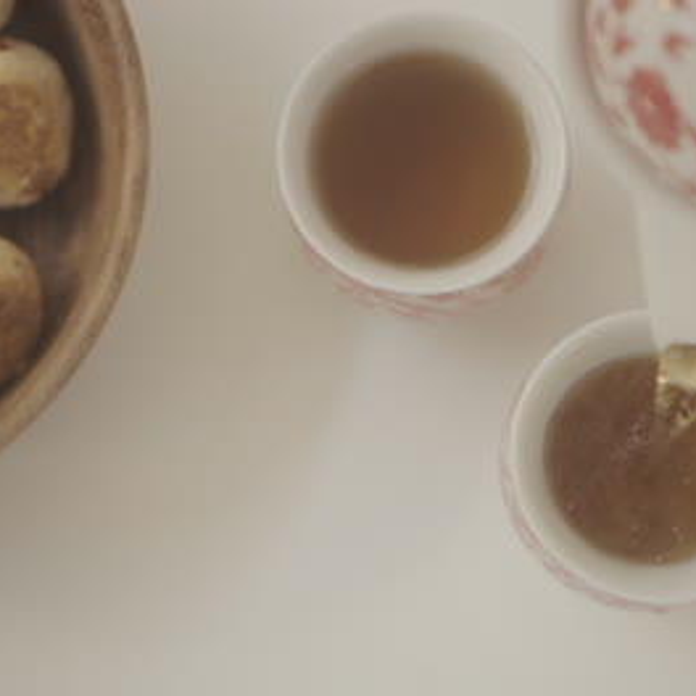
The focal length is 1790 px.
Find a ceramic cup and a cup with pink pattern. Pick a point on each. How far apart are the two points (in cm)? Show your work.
Ceramic cup: at (612, 568), depth ~ 42.3 cm
Cup with pink pattern: at (475, 267), depth ~ 43.1 cm
Offset in the image plane ~ 7.8 cm
Depth offset = 43.1 - 42.3 = 0.8 cm
Straight-line distance = sqrt(offset in the image plane**2 + depth offset**2) = sqrt(7.8**2 + 0.8**2) = 7.8 cm
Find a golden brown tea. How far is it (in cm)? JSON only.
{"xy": [423, 159], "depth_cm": 45.9}
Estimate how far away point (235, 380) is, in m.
0.460
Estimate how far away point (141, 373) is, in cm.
45.9
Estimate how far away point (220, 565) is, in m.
0.453
